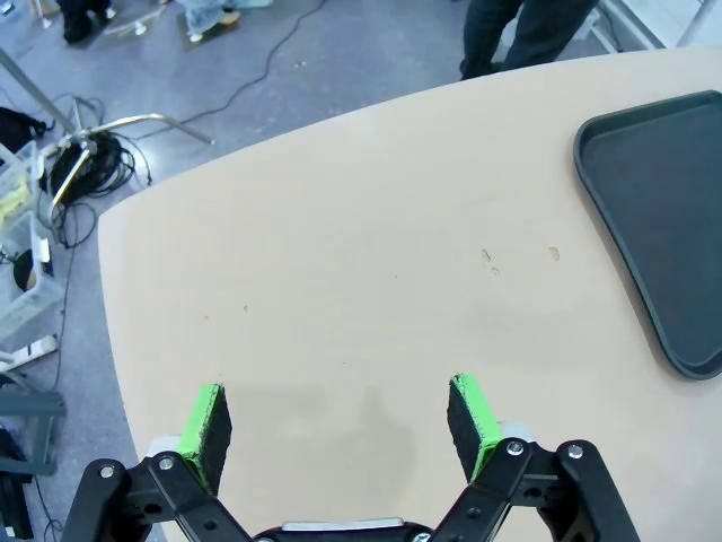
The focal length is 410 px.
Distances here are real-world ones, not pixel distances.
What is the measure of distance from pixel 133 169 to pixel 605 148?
1564 mm

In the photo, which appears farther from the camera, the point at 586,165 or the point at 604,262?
the point at 586,165

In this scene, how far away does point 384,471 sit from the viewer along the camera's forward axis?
0.876 ft

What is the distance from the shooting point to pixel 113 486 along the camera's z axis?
7.7cm

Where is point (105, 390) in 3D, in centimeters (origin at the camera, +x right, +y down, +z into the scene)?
(-84.0, 37.4, 112.8)

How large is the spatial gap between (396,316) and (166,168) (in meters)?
1.387

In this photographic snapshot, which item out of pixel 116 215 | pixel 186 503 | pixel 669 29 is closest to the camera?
pixel 186 503

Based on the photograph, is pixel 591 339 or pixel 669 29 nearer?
pixel 591 339

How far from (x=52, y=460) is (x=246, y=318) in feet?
4.649

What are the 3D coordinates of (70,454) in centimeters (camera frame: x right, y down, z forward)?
(-101.0, 61.9, 107.1)

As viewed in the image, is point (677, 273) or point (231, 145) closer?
point (677, 273)

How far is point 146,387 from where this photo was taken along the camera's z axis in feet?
0.956

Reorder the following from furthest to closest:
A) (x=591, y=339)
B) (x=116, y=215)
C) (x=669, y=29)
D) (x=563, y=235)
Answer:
1. (x=669, y=29)
2. (x=116, y=215)
3. (x=563, y=235)
4. (x=591, y=339)

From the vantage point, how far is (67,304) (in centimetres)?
122.3

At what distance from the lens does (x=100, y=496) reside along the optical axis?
7.3cm

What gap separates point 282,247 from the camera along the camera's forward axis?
320 millimetres

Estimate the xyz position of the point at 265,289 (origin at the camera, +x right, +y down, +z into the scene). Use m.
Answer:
(-0.074, 0.010, 0.311)

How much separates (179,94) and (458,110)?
5.082 feet

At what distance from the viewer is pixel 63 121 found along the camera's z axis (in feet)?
3.763

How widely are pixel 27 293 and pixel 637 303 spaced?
164.4 cm

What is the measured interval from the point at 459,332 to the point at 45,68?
2.752 metres

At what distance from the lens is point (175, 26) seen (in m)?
1.636

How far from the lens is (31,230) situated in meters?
1.171
